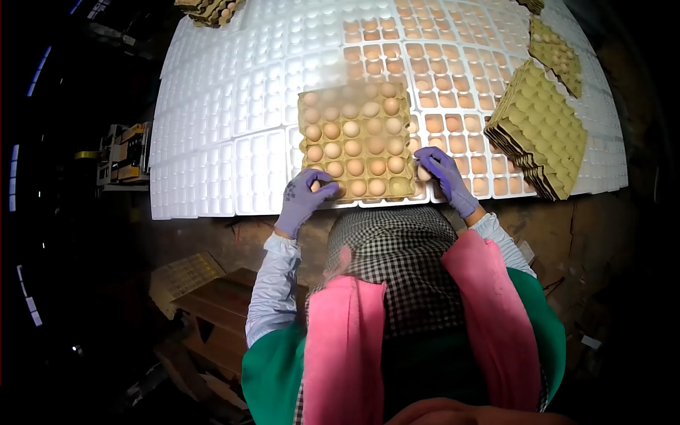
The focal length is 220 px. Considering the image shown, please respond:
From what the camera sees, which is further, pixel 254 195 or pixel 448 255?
pixel 254 195

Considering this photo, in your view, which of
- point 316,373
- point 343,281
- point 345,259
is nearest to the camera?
point 316,373

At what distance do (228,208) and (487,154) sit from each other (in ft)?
2.58

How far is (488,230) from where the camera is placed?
341 mm

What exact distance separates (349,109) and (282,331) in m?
0.49

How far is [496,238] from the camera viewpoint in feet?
1.08

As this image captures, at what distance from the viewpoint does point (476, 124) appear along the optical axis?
505mm

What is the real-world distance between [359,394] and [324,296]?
0.396 feet

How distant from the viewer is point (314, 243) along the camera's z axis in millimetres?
1401

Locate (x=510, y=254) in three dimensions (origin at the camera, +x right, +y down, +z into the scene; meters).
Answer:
(0.323, 0.091, 0.314)

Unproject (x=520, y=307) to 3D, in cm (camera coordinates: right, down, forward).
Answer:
(19.8, 11.2, 15.8)

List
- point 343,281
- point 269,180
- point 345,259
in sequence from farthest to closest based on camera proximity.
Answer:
point 269,180
point 345,259
point 343,281

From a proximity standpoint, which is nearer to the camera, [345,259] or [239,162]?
[345,259]

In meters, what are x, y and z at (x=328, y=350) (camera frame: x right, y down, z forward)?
(-0.012, 0.143, 0.181)

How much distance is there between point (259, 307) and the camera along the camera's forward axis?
0.34 metres

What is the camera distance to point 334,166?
20.42 inches

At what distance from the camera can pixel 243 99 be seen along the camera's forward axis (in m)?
0.60

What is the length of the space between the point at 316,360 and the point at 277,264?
0.23m

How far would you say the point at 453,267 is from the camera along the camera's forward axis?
240 mm

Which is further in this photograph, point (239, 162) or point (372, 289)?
point (239, 162)

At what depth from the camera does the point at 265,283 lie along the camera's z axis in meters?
0.37

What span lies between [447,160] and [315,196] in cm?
26.8

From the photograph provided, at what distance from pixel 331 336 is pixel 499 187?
1.958ft
